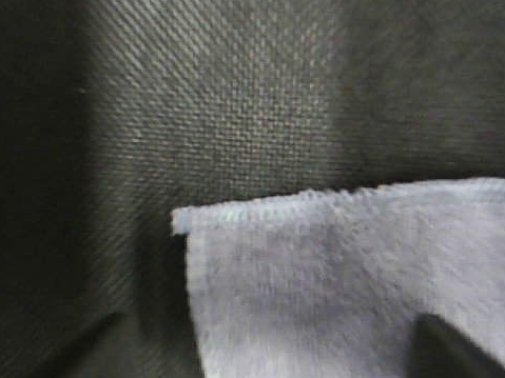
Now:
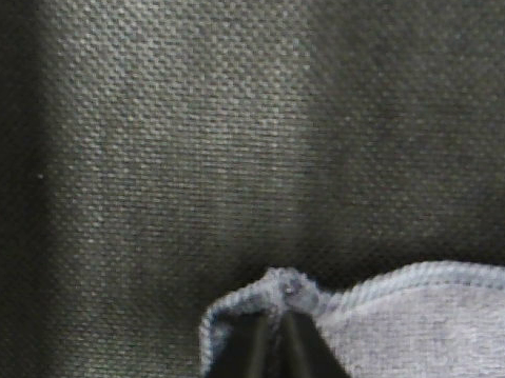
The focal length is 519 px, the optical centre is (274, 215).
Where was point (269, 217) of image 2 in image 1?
[304, 134]
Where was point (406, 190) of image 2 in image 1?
[442, 106]
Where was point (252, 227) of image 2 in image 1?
[287, 145]
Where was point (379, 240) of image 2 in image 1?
[414, 158]
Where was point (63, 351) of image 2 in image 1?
[101, 266]
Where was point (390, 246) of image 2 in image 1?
[425, 165]
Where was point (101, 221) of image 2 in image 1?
[140, 137]
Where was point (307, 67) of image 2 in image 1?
out of view
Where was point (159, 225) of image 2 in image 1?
[196, 143]
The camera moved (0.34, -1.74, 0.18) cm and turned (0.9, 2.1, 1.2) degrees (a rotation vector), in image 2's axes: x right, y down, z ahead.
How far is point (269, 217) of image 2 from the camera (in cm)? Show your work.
Same point in image 1: (304, 134)
Lens distortion: small
Corrected for the turn = (304, 134) rotated by (-0.9, -2.1, -1.2) degrees = (283, 142)
Parallax in y = 142 − 217 = -75 px
Pixels from centre = 142 − 215 = -73 px
Depth = (focal length × move down − pixels from centre × move ahead) / parallax = (519 × (-1.74) − (-73) × 0.18) / (-75) = (-903.06 − (-13.14)) / (-75) = -889.92 / (-75) = 11.9 cm
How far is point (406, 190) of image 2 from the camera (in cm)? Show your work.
Same point in image 1: (442, 106)
Lens distortion: small
Corrected for the turn = (442, 106) rotated by (-0.9, -2.1, -1.2) degrees = (419, 112)
Parallax in y = 112 − 190 = -78 px
Pixels from centre = 112 − 215 = -103 px
Depth = (focal length × move down − pixels from centre × move ahead) / parallax = (519 × (-1.74) − (-103) × 0.18) / (-78) = (-903.06 − (-18.54)) / (-78) = -884.52 / (-78) = 11.3 cm
